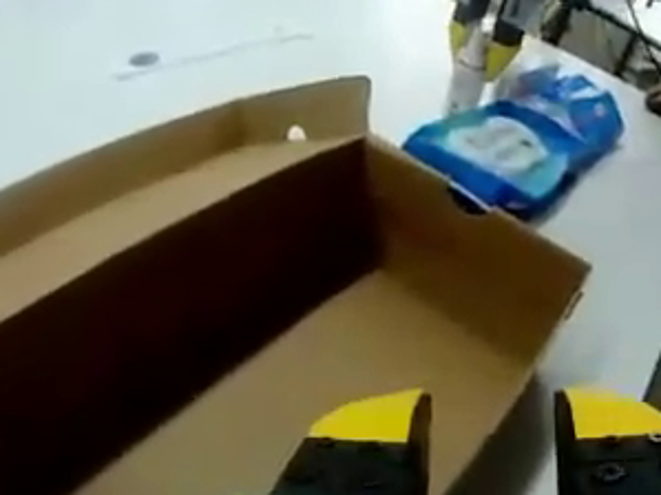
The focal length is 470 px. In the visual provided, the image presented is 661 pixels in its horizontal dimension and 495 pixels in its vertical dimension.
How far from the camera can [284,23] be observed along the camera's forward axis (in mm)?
645

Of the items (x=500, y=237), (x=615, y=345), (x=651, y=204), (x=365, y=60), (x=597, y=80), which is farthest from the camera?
(x=597, y=80)

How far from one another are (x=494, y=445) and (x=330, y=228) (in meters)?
0.16

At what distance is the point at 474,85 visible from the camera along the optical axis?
414 millimetres

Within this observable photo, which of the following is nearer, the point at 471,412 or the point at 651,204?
the point at 471,412

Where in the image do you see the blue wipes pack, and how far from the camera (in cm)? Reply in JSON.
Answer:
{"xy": [516, 135], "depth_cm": 40.4}

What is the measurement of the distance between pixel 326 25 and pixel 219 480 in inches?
24.98

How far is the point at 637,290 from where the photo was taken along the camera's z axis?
31.7 cm

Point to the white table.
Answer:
(36, 69)

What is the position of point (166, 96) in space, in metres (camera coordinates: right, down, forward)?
(-0.183, -0.147, 0.458)

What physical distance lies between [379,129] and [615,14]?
2.109 ft

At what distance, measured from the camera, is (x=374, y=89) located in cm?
51.6

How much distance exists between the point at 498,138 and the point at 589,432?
36.0cm

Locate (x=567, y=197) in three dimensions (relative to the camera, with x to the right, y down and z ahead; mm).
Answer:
(224, -46, 400)

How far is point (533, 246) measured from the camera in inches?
8.81

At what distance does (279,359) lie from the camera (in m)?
0.26

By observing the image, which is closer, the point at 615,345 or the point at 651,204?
the point at 615,345

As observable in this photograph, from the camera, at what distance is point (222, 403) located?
238 mm

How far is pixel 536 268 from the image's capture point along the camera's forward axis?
0.23 m
